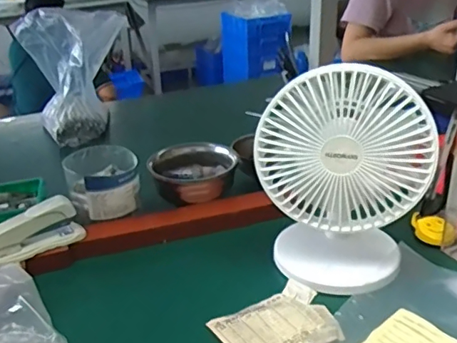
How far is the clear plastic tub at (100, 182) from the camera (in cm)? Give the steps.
Opposite edges: (65, 179), (139, 179)
Physical size ≈ 10.5 cm
Size in pixels = 139 − 65 = 74 px
Focal length ≈ 510 px
Depth = focal length × physical size / size in pixels = 510 × 10.5 / 74 = 72.4 cm
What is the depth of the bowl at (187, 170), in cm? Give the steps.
Opposite edges: (146, 166), (237, 166)
Physical size ≈ 13.2 cm
Size in pixels = 237 − 146 = 91 px
Depth = focal length × physical size / size in pixels = 510 × 13.2 / 91 = 74.0 cm
